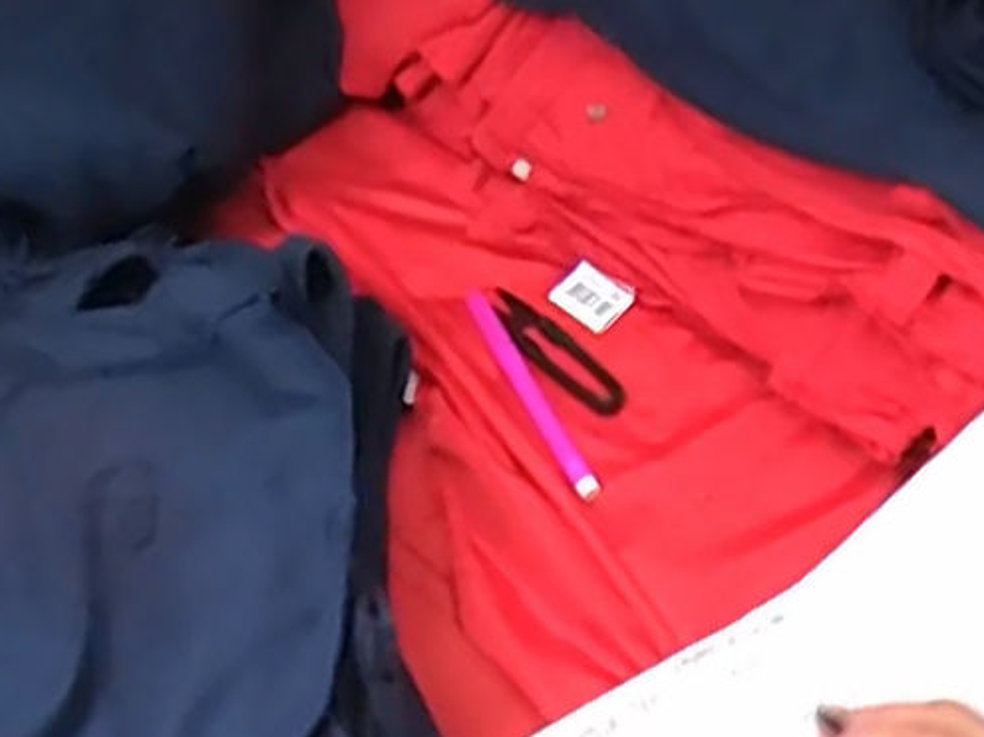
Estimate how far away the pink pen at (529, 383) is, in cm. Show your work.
Edge pixels: (470, 294), (593, 499)
Physical span across the view ≈ 10.5 cm
Span in pixels = √((593 − 470)² + (499 − 294)²) = 239 px
Focal length ≈ 1380 px
Depth = focal length × physical span / span in pixels = 1380 × 10.5 / 239 = 60.6 cm
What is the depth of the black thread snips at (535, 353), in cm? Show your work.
Edge pixels: (497, 292), (626, 403)
Physical span across the view ≈ 7.8 cm
Span in pixels = √((626 − 497)² + (403 − 292)²) = 170 px
Depth = focal length × physical span / span in pixels = 1380 × 7.8 / 170 = 63.3 cm
